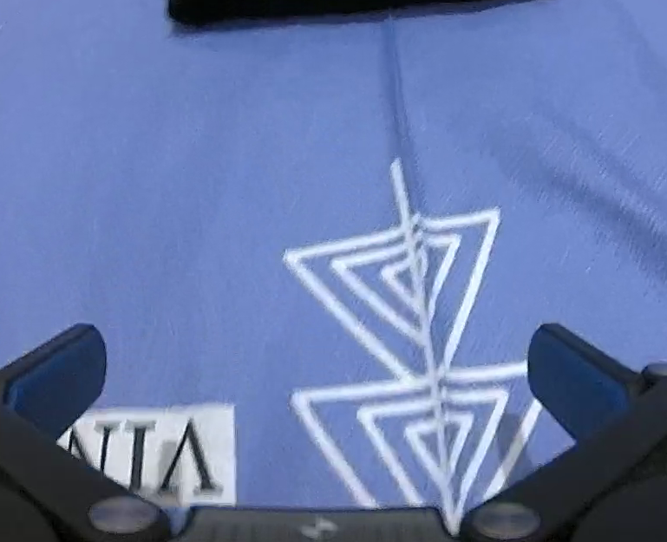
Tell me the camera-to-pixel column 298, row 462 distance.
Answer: Looks like 0.205 m.
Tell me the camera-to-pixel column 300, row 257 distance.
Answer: Looks like 0.248 m.
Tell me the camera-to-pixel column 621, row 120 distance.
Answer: Looks like 0.251 m.
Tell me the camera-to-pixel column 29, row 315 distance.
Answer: Looks like 0.255 m.
